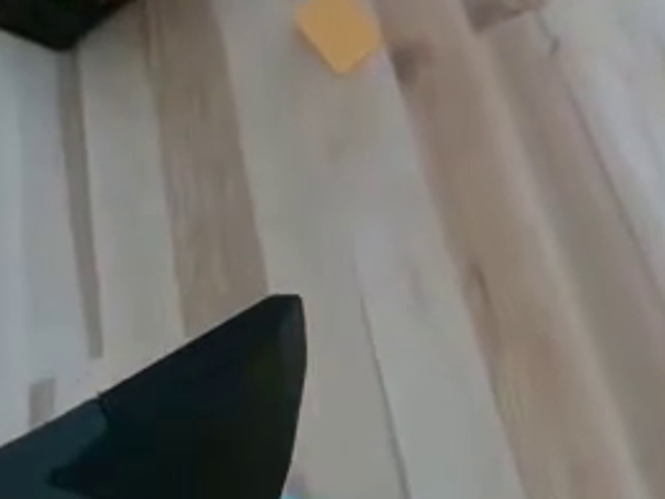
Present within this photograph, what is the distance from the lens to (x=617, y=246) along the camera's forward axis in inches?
13.25

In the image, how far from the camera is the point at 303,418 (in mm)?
372

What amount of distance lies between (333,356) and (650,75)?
189mm

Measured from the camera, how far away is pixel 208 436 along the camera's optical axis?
78 millimetres

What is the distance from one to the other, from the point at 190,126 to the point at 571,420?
25.3cm

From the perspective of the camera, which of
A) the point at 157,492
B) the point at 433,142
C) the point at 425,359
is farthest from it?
the point at 433,142

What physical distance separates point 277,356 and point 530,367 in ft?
0.849

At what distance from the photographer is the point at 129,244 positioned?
0.446 metres

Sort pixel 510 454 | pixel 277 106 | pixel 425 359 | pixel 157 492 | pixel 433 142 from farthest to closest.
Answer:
1. pixel 277 106
2. pixel 433 142
3. pixel 425 359
4. pixel 510 454
5. pixel 157 492

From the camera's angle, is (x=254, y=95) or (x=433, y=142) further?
(x=254, y=95)

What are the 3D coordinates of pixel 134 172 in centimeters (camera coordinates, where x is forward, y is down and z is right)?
(46.2, -4.2, -10.4)

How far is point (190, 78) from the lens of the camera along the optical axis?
0.468 meters

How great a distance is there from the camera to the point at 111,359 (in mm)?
425

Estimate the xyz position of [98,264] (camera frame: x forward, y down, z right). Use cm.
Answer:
(44.9, 0.7, -11.7)

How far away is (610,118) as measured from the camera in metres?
0.357

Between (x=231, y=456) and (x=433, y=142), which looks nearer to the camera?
(x=231, y=456)

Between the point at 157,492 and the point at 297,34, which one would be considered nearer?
the point at 157,492

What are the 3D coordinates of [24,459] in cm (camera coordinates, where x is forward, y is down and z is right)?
(6.9, 1.6, -2.3)

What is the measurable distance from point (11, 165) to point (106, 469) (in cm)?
46.9

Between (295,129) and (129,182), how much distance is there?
98 millimetres

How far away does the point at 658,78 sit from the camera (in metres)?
0.353

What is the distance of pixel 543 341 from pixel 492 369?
24 mm

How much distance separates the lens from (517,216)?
0.360 m
